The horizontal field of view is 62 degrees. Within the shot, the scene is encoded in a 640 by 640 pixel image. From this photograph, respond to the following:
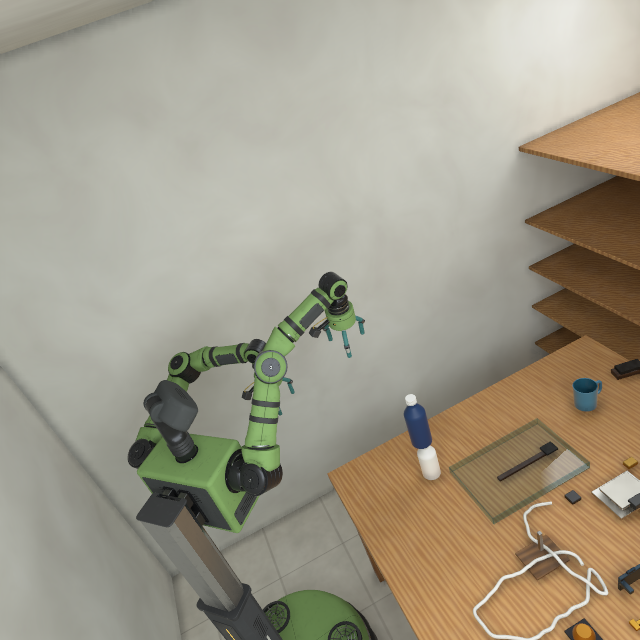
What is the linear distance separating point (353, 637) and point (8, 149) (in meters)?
2.150

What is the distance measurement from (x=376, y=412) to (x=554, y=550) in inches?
50.70

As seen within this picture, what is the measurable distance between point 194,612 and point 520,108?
2.820 metres

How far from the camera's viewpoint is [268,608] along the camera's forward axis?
7.399 ft

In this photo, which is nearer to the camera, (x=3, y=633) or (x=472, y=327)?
(x=3, y=633)

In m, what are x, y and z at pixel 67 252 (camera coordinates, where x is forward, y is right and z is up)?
(1.915, -0.912, 0.244)

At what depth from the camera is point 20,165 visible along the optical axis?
5.726ft

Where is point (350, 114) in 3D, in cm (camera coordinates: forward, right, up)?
(207.3, 11.9, 80.4)

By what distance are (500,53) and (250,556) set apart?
2.652m

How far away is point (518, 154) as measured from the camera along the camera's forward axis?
2.441 meters

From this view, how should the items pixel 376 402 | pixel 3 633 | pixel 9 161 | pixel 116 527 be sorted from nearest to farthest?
1. pixel 3 633
2. pixel 9 161
3. pixel 116 527
4. pixel 376 402

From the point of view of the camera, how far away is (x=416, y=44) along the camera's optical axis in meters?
2.048

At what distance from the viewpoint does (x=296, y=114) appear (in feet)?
6.555

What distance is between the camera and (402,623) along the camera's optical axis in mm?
2287

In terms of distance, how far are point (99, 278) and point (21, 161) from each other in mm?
469

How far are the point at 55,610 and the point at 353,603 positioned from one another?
1325 millimetres

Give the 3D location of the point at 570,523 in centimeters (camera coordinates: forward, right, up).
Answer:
(169.6, 80.1, -65.1)

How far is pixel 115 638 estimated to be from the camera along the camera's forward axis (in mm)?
1879

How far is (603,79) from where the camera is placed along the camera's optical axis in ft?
7.980

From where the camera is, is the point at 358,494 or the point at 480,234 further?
the point at 480,234

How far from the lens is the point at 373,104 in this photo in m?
2.090

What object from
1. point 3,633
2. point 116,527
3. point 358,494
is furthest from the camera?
point 116,527
